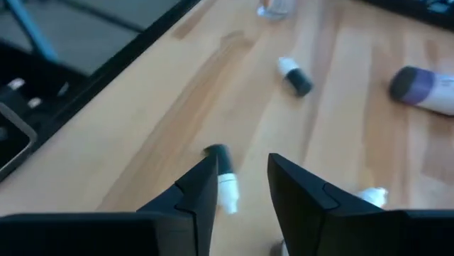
[request] Please estimate the fingertips' distance from the purple-capped bottle located at x=425, y=89.
[reply] roughly 22.0 centimeters
[request] Please estimate the fingertips' distance from the tiny white-capped dark bottle located at x=225, y=178.
[reply] roughly 5.0 centimeters
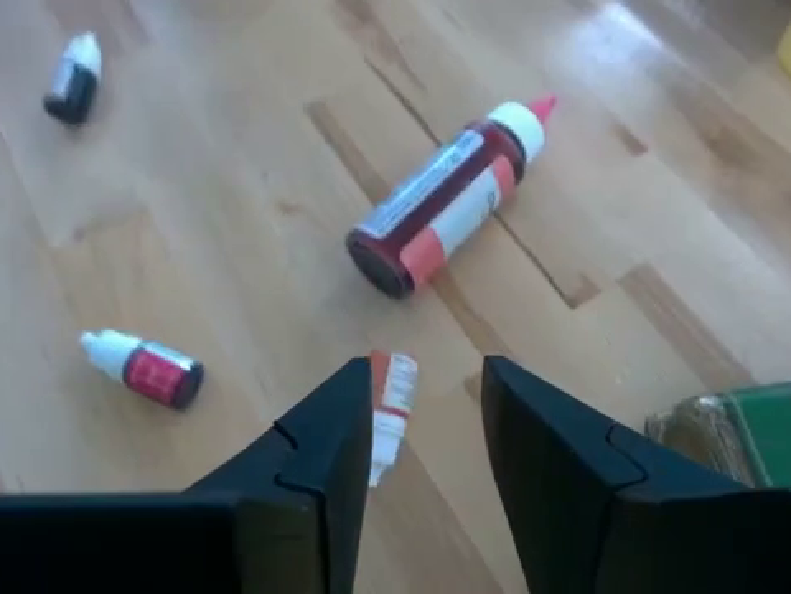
[request] Please estimate the fingertips' distance from the tiny white-capped bottle located at x=389, y=405.
[reply] roughly 8.6 centimeters
[request] Please estimate the fingertips' distance from the small red bottle located at x=147, y=370.
[reply] roughly 12.8 centimeters
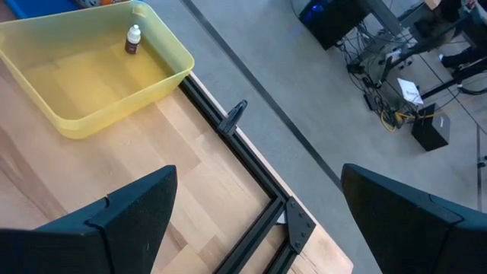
[request] Please estimate the fingertips' distance from the yellow bin located at x=92, y=76.
[reply] roughly 32.2 centimeters
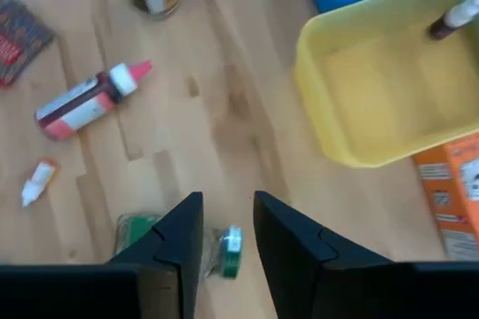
[request] Please estimate the fingertips' distance from the orange box located at x=467, y=190.
[reply] roughly 23.3 centimeters
